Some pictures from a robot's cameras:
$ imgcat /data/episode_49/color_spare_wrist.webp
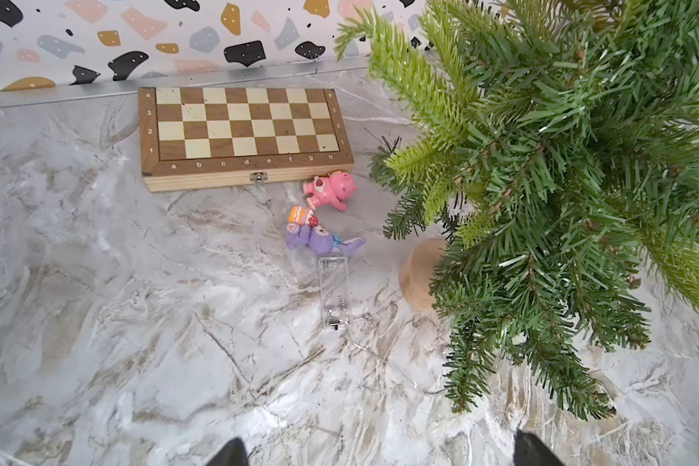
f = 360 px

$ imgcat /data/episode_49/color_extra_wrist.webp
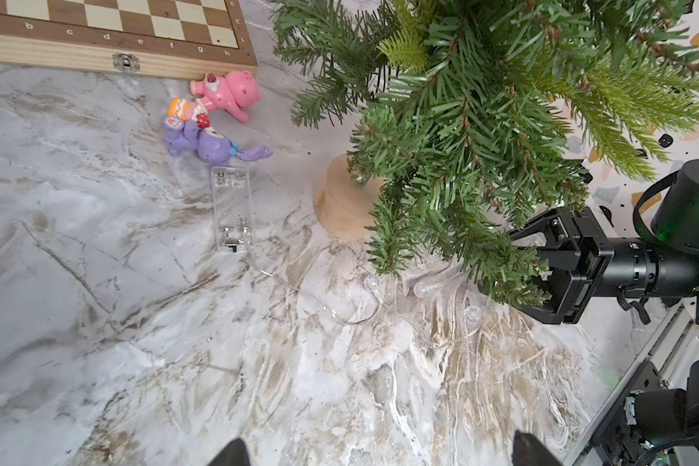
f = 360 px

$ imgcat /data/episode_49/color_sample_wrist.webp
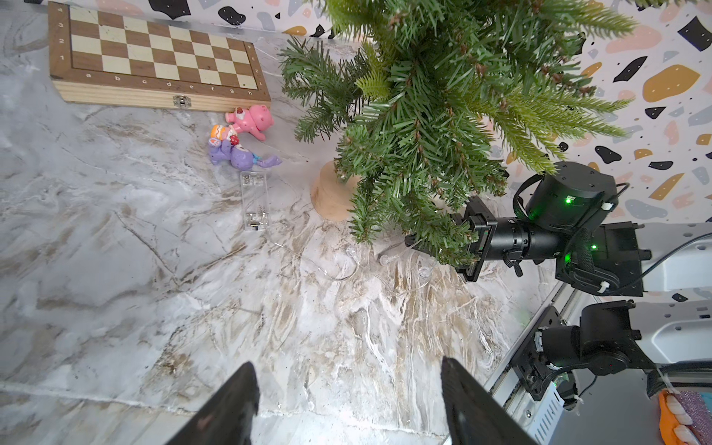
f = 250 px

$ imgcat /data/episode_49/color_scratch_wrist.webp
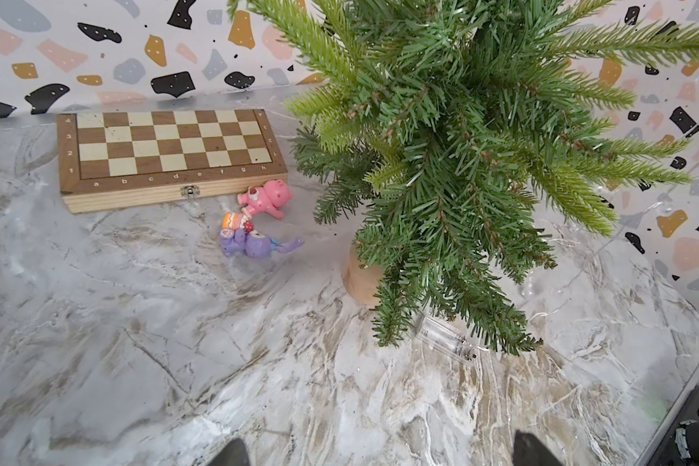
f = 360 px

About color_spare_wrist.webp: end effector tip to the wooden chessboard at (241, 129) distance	43 cm
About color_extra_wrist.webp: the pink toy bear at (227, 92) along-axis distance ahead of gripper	33 cm
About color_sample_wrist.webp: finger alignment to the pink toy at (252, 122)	left 15 cm / up 6 cm
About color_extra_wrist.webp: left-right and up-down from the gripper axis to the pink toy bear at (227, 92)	left 16 cm / up 6 cm
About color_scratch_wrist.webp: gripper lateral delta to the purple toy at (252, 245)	left 15 cm
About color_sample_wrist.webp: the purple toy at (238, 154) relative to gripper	left 15 cm / up 2 cm / forward 28 cm
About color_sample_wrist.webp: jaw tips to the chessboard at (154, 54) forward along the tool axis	34 cm
